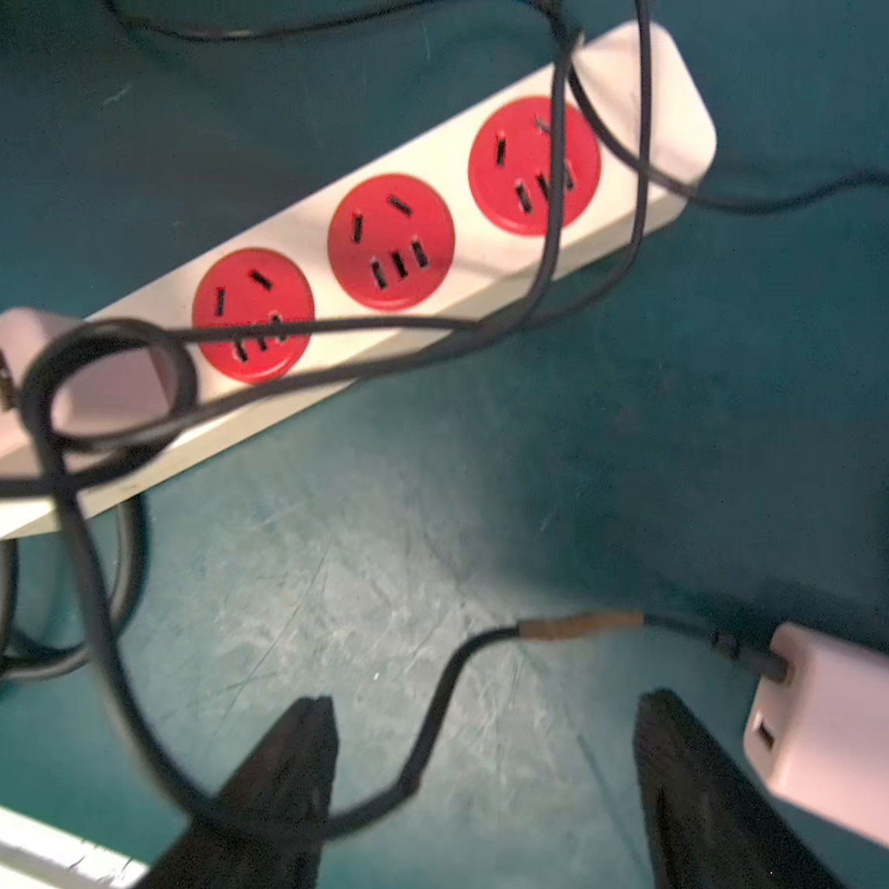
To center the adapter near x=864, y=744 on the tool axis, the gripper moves 9.9 centimeters to the right and 4.1 centimeters down.
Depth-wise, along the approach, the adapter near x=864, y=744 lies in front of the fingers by 2.8 centimeters.
